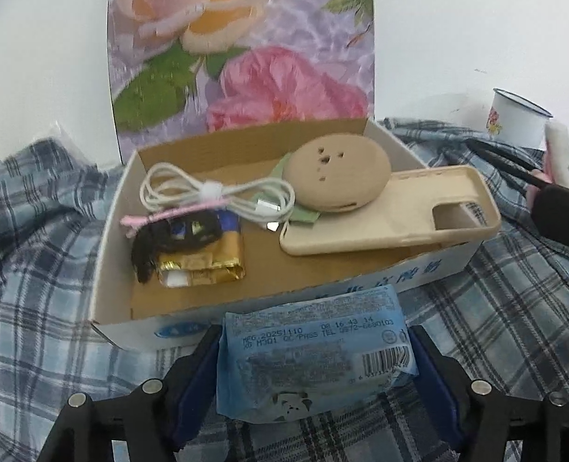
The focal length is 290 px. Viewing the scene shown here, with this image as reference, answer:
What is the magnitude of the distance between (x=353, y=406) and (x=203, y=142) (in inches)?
9.49

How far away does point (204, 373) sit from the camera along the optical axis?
8.4 centimetres

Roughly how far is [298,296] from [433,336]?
0.086 m

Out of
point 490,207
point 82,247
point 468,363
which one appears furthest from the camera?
point 82,247

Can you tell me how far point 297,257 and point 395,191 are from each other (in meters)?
0.087

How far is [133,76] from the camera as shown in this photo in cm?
24.6

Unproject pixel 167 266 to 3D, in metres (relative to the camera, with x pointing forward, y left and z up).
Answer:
(0.167, 0.073, -0.021)

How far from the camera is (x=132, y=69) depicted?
24.2cm

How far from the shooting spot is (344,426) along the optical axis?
4.42 inches

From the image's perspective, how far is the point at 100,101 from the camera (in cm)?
29.0

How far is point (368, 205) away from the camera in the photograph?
0.198 meters

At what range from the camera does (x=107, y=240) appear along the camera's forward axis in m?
0.155

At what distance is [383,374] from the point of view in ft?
0.281

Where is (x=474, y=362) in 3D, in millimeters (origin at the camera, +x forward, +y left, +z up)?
(126, -108, -75)

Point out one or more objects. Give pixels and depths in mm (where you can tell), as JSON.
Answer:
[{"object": "beige phone case", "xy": [391, 213], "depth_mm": 183}, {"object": "blue packet", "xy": [314, 355], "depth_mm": 91}, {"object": "coiled white cable", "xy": [219, 192]}, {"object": "gold wrapper", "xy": [200, 267], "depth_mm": 168}, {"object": "floral panel", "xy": [242, 31], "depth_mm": 242}, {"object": "cardboard box", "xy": [121, 236], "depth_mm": 176}]

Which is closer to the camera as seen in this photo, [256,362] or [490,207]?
[256,362]

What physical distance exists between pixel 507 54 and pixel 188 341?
603 millimetres

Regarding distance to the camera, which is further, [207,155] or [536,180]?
[207,155]
